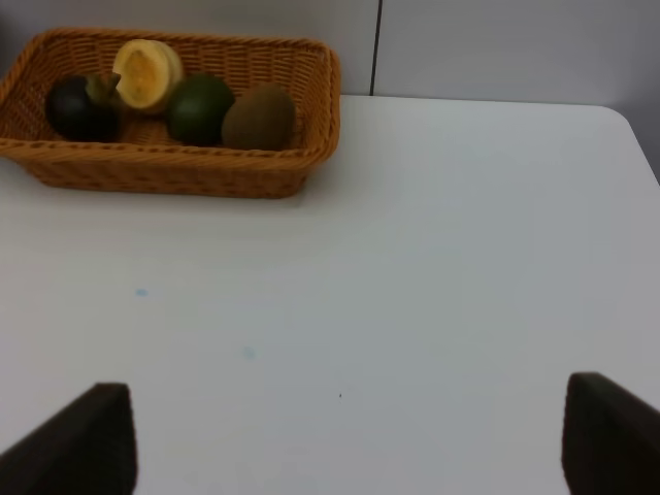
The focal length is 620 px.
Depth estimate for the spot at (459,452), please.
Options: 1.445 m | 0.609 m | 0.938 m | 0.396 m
0.396 m
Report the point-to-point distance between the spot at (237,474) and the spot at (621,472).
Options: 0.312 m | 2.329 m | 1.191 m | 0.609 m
0.312 m
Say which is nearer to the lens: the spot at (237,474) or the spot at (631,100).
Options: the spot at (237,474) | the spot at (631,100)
the spot at (237,474)
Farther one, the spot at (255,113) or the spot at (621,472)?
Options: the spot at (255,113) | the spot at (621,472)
the spot at (255,113)
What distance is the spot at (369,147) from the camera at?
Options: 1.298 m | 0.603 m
0.603 m
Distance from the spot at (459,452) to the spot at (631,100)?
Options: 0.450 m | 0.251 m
0.450 m
